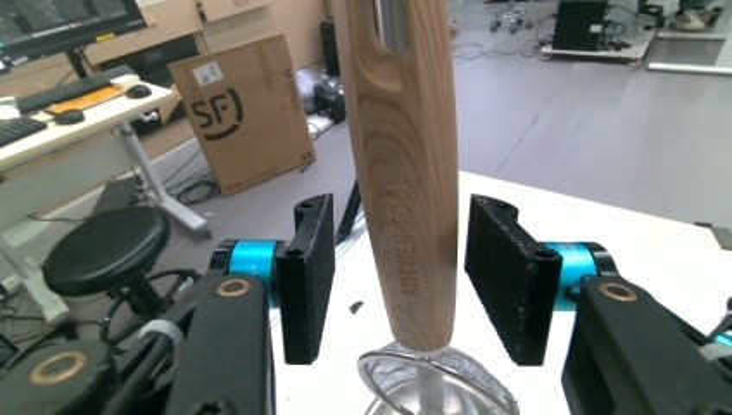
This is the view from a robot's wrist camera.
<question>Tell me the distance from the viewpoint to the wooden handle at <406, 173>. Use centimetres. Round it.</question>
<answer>9 centimetres.</answer>
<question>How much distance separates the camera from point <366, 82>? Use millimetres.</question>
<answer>80 millimetres.</answer>
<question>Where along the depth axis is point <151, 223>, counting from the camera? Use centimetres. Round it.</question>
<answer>103 centimetres.</answer>
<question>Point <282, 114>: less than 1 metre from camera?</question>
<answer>No.</answer>
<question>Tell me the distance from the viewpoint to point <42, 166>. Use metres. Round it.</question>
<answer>1.45 metres.</answer>
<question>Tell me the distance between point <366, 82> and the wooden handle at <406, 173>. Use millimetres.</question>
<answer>22 millimetres.</answer>
